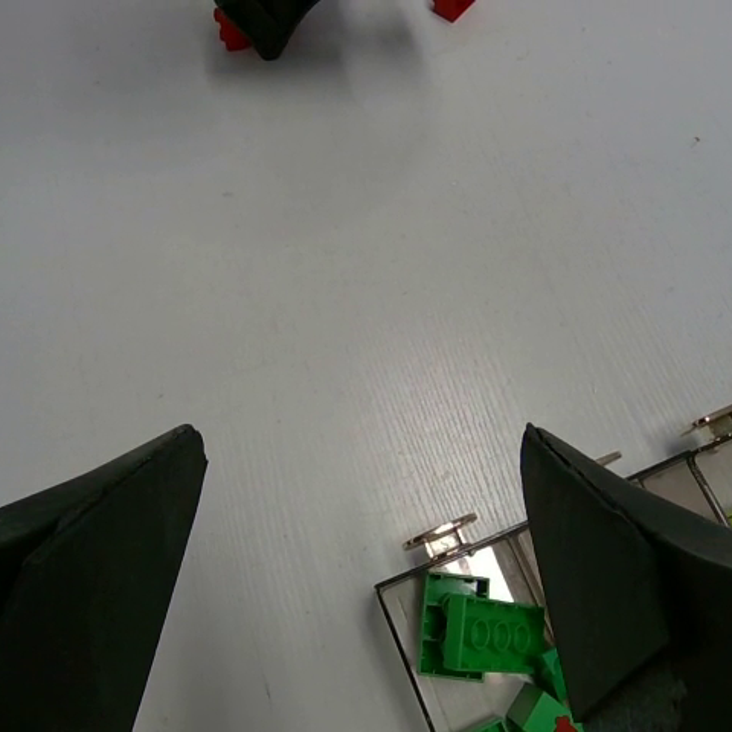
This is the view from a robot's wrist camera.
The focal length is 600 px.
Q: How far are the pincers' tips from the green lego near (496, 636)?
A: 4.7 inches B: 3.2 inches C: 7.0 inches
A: C
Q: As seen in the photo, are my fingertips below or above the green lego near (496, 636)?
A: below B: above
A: B
